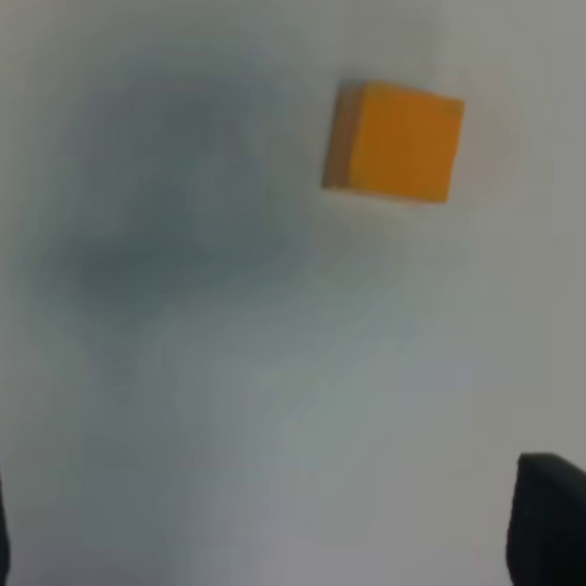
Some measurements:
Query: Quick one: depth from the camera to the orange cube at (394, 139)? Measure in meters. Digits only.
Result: 0.289
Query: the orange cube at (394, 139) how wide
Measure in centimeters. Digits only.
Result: 5.4
